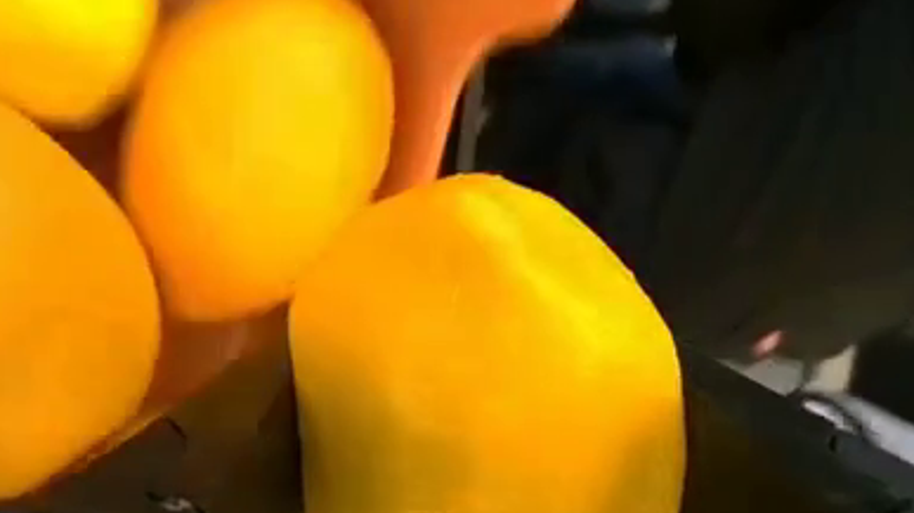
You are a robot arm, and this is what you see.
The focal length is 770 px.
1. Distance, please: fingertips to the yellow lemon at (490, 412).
About 2.9 centimeters
